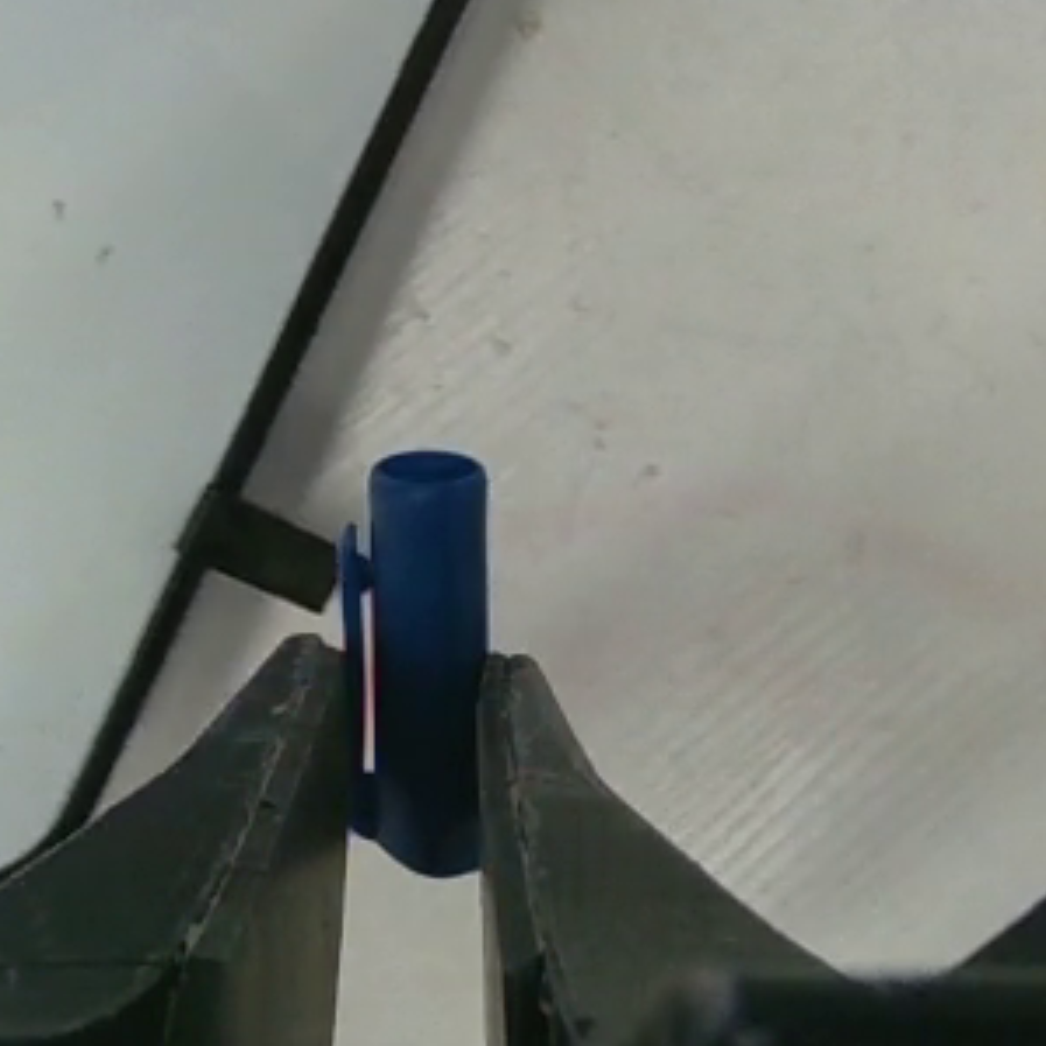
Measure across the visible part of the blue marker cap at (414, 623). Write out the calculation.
Physical span ≈ 4.0 cm
Edge pixels: (414, 453), (414, 869)
Apparent span = 869 - 453 = 416 px
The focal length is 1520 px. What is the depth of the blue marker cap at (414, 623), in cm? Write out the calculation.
Distance = focal length · physical span / apparent span = 1520 · 4.0 / 416 = 14.6 cm
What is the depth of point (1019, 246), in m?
0.284
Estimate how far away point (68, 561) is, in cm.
25.3
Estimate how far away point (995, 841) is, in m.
0.288
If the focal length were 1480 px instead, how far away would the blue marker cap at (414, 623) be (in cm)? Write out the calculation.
Distance = focal length · physical span / apparent span = 1480 · 4.0 / 416 = 14.2 cm
